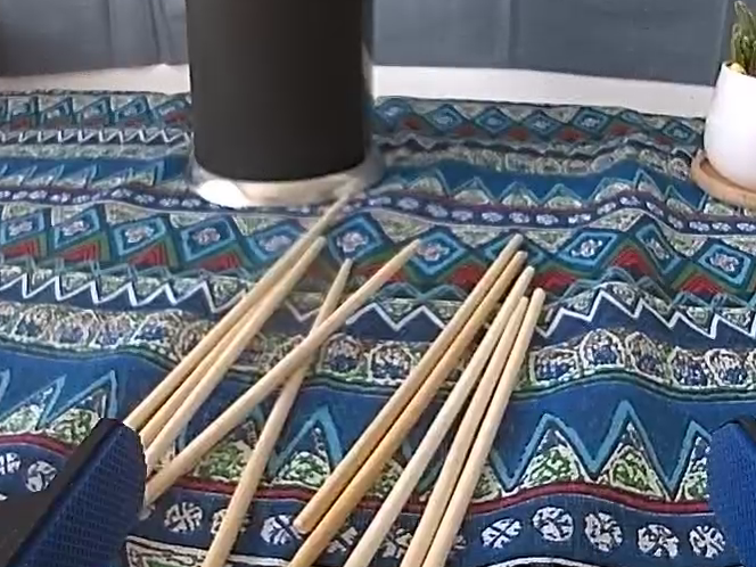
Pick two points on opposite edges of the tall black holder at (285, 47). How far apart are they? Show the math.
True size ≈ 9.7 cm
Opposite edges: (187, 51), (367, 45)
Apparent size = √((367 − 187)² + (51 − 45)²) = 180 px
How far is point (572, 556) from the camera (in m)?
0.160
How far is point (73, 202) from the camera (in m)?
0.367
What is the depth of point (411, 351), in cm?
25.0
